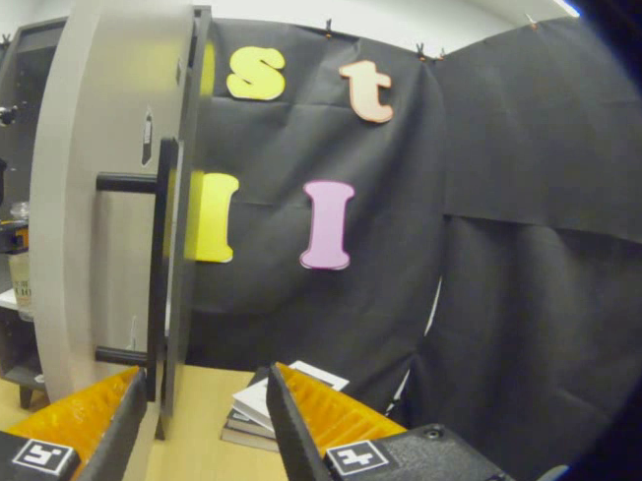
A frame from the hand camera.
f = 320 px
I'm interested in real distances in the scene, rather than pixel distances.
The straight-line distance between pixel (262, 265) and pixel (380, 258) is 38.7 cm.
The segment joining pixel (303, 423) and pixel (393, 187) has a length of 101.5 cm.
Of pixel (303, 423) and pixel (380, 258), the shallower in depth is pixel (303, 423).
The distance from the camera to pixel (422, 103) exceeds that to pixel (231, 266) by 16.5 cm.
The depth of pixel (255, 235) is 92.8 cm.
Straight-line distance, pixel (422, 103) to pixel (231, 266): 97.0 cm.
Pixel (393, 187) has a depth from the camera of 104.0 cm.
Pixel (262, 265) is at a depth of 93.3 cm.
